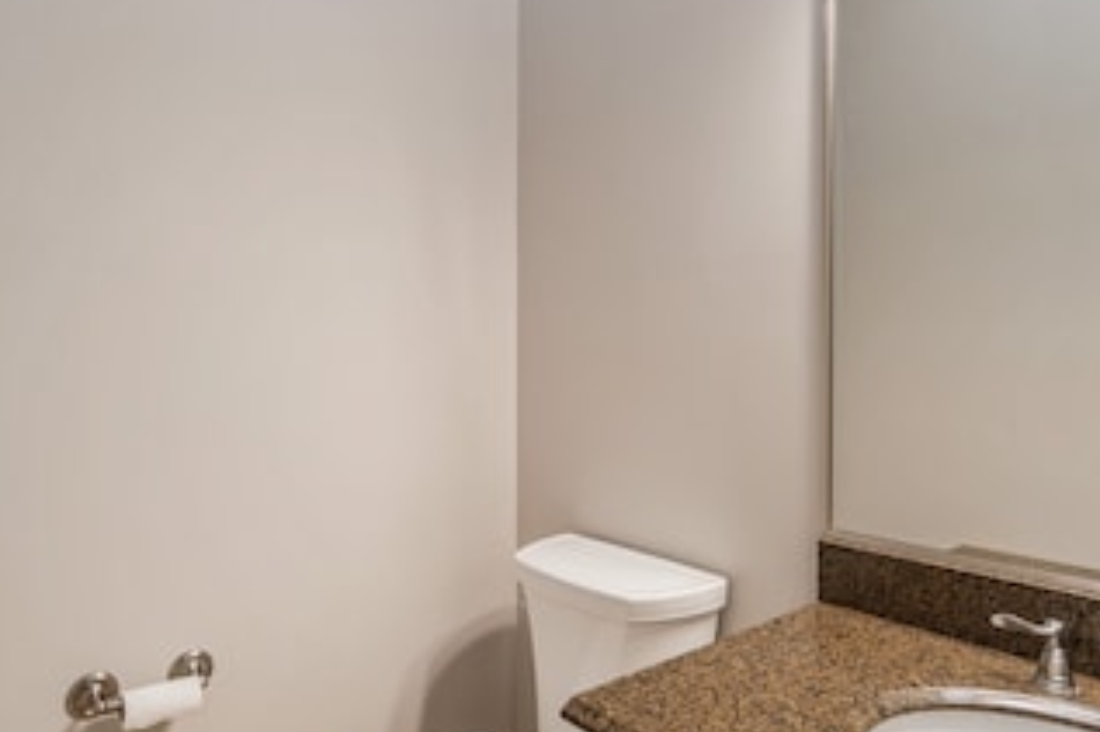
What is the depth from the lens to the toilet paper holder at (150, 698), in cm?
127.1
